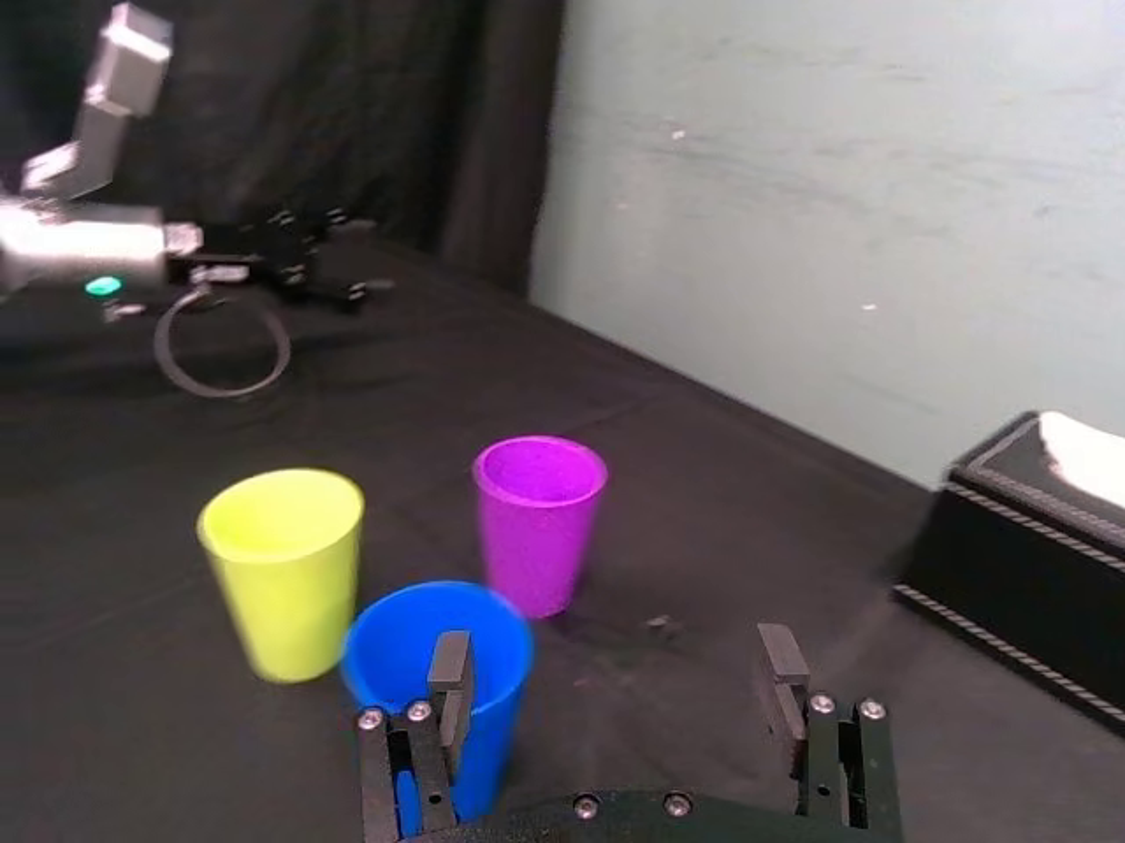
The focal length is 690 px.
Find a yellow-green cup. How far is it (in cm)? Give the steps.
Position in the image: (278, 534)
Opposite edges: (263, 474), (338, 659)
Apparent size = sqrt((338 - 263)**2 + (659 - 474)**2) = 200 px
True size ~ 9.4 cm
Distance = focal length * true size / apparent size = 690 * 9.4 / 200 = 32.4 cm
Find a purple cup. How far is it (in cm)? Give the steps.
Position in the image: (540, 483)
Opposite edges: (479, 508), (588, 540)
Apparent size = sqrt((588 - 479)**2 + (540 - 508)**2) = 114 px
True size ~ 5.7 cm
Distance = focal length * true size / apparent size = 690 * 5.7 / 114 = 34.5 cm
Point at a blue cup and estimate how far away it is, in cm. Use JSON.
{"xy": [392, 640], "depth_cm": 26.4}
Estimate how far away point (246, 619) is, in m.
0.294
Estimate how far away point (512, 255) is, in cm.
101.2
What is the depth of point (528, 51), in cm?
90.5
